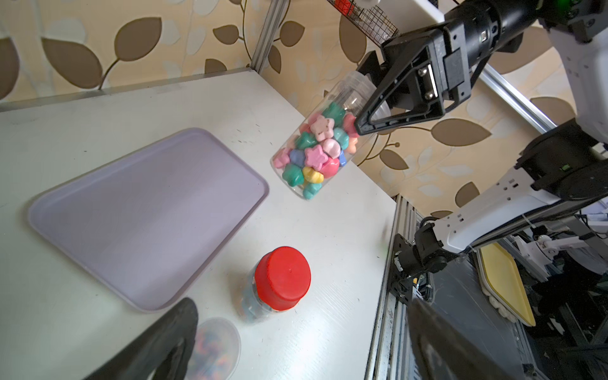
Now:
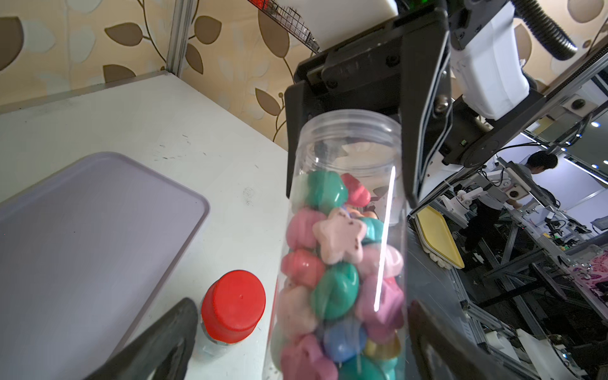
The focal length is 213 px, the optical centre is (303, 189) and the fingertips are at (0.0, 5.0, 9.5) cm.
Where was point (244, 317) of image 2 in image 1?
[291, 289]
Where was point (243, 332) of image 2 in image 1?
[287, 302]
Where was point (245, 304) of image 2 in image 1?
[293, 278]
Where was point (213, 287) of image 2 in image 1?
[268, 255]
